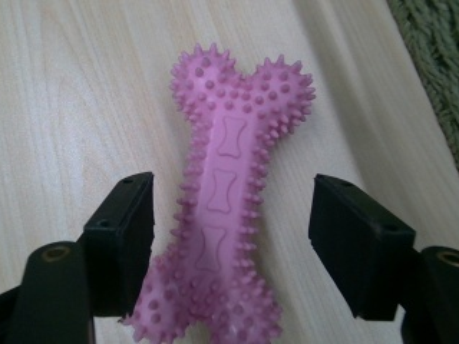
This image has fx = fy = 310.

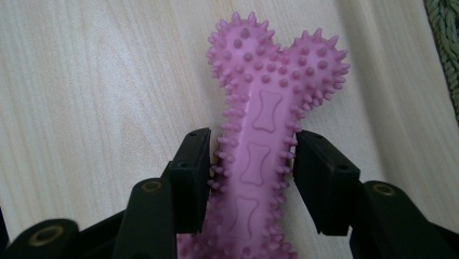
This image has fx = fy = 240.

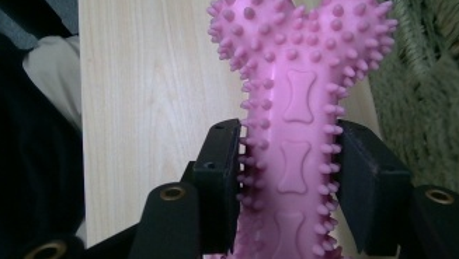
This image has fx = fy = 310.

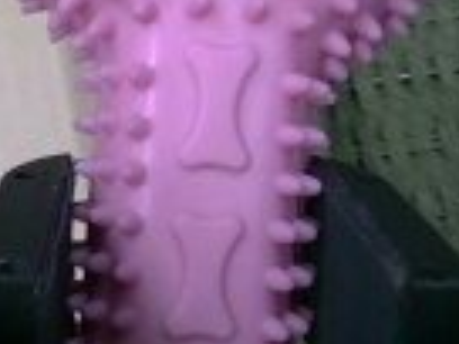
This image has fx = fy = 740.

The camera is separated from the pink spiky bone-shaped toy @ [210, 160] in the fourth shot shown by 0.079 m.
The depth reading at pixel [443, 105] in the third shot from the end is 0.120 m.
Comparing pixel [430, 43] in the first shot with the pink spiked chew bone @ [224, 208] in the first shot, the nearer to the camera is the pink spiked chew bone @ [224, 208] in the first shot.
